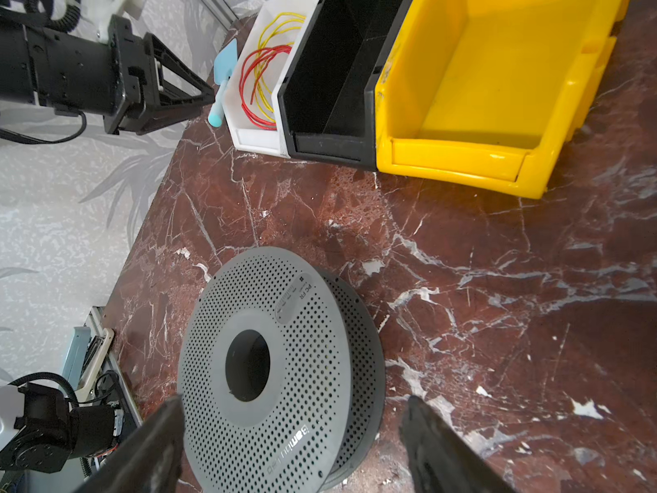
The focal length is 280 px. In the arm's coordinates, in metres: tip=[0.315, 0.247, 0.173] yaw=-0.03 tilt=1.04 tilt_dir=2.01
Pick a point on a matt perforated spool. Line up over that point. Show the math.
Matt perforated spool: at (366, 356)
Going straight down, the gripper lands at: (418, 389)
Offset right in the image ≈ -0.035 m
Offset up in the image ≈ 0.023 m
Image right, in the arm's axes = (cos(yaw), sin(yaw)) = (cos(-0.03), sin(-0.03)) = (1.000, -0.030)
Image up, in the arm's axes = (-sin(yaw), cos(yaw)) = (0.030, 1.000)
Move = offset right * image right + offset up * image up = -0.035 * (1.000, -0.030) + 0.023 * (0.030, 1.000) = (-0.034, 0.024) m
Goal = tip + move = (0.315, 0.247) + (-0.034, 0.024) = (0.281, 0.271) m
Distance to move = sqrt((-0.034)^2 + 0.024^2) = 0.042 m
Lined up before the move (within 0.02 m)? 0.042 >= 0.02, so no
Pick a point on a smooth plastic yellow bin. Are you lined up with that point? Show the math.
Smooth plastic yellow bin: at (492, 72)
Going straight down, the gripper lands at: (418, 389)
Offset right in the image ≈ 0.108 m
Offset up in the image ≈ 0.238 m
Image right, in the arm's axes = (cos(yaw), sin(yaw)) = (cos(-0.03), sin(-0.03)) = (1.000, -0.030)
Image up, in the arm's axes = (-sin(yaw), cos(yaw)) = (0.030, 1.000)
Move = offset right * image right + offset up * image up = 0.108 * (1.000, -0.030) + 0.238 * (0.030, 1.000) = (0.115, 0.235) m
Goal = tip + move = (0.315, 0.247) + (0.115, 0.235) = (0.430, 0.482) m
Distance to move = sqrt(0.115^2 + 0.235^2) = 0.262 m
Lined up (within 0.02 m)? 0.262 >= 0.02, so no
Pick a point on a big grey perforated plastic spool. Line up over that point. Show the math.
Big grey perforated plastic spool: at (263, 442)
Going straight down, the gripper lands at: (418, 389)
Offset right in the image ≈ -0.100 m
Offset up in the image ≈ -0.034 m
Image right, in the arm's axes = (cos(yaw), sin(yaw)) = (cos(-0.03), sin(-0.03)) = (1.000, -0.030)
Image up, in the arm's axes = (-sin(yaw), cos(yaw)) = (0.030, 1.000)
Move = offset right * image right + offset up * image up = -0.100 * (1.000, -0.030) + (-0.034) * (0.030, 1.000) = (-0.101, -0.031) m
Goal = tip + move = (0.315, 0.247) + (-0.101, -0.031) = (0.214, 0.216) m
Distance to move = sqrt((-0.101)^2 + (-0.031)^2) = 0.106 m
Lined up before the move (within 0.02 m)? 0.106 >= 0.02, so no
